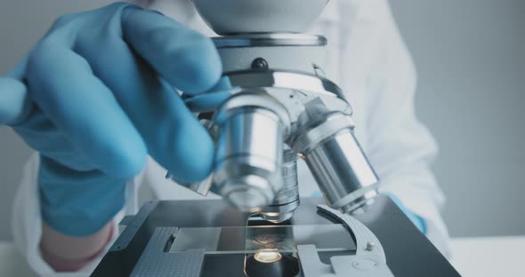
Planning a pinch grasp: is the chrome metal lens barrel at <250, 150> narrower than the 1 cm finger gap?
No.
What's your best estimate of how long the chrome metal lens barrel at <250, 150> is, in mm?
42 mm.
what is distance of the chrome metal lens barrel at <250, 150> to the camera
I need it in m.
0.232 m.
